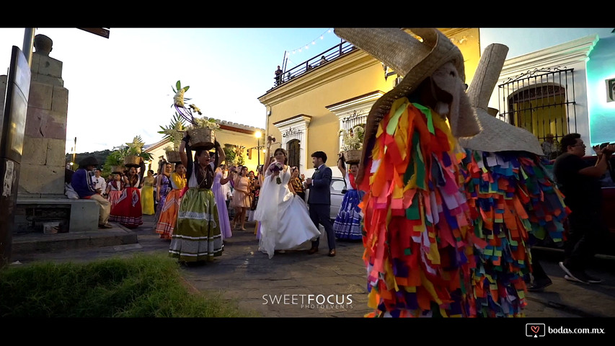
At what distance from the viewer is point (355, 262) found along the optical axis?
5.00m

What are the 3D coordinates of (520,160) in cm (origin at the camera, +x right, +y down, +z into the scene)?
(173, -10, 241)

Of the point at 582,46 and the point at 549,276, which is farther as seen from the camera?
the point at 582,46

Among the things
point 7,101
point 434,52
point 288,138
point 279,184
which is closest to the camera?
point 434,52

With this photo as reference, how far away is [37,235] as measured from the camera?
17.4 feet

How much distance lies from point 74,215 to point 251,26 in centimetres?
631

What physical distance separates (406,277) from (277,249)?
4.35 metres

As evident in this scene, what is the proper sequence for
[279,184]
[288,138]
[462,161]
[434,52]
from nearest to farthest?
1. [434,52]
2. [462,161]
3. [279,184]
4. [288,138]

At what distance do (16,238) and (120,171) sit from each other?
7.27m

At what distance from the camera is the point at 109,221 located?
9.39 m

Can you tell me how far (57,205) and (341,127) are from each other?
957cm

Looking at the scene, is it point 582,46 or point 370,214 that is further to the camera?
point 582,46

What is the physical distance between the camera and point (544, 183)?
95.7 inches

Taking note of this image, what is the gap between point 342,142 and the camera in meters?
12.4

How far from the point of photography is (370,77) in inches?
472

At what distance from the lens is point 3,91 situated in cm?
620

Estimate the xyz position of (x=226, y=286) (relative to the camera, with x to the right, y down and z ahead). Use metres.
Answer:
(-0.95, 1.34, 3.51)

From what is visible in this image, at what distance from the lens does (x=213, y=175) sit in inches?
210

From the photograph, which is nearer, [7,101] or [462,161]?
[462,161]

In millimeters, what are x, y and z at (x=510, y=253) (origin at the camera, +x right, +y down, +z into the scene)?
(1496, 592, 2193)

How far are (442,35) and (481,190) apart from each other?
1.32 m

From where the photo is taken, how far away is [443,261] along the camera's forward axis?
1573mm

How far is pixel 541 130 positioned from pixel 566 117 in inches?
40.6
